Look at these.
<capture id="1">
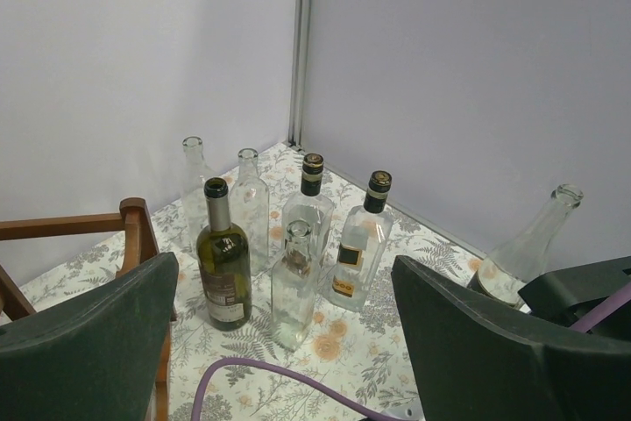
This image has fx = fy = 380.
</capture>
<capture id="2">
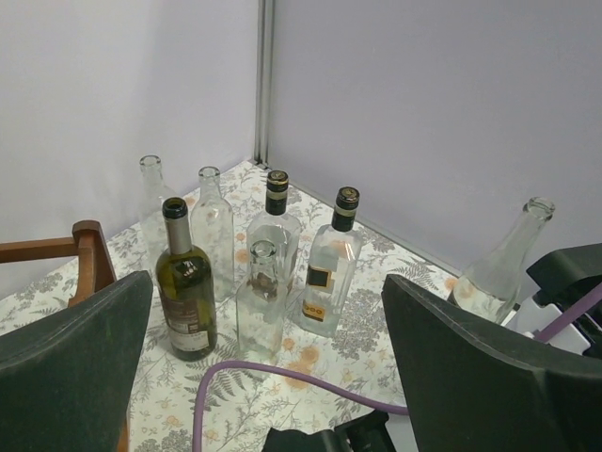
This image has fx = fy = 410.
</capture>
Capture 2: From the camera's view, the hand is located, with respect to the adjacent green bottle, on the right.
